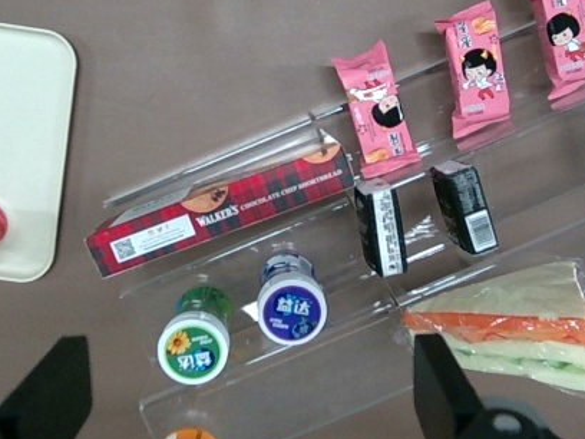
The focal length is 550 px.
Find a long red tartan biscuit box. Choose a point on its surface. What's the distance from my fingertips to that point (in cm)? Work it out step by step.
Where the fingertips would meet: pixel (257, 340), depth ≈ 15.5 cm
Long red tartan biscuit box: pixel (221, 211), depth ≈ 48.2 cm
Forward = object depth - fingertip depth = 48.2 - 15.5 = 32.7 cm
Right of the fingertips ≈ -5.1 cm
Down from the fingertips ≈ 0.0 cm
Straight-line distance = √(forward² + right² + down²) = √(32.7² + (-5.1)² + 0.0²) = 33.1 cm
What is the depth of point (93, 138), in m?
0.58
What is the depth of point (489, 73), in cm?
52.8
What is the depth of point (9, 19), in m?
0.57
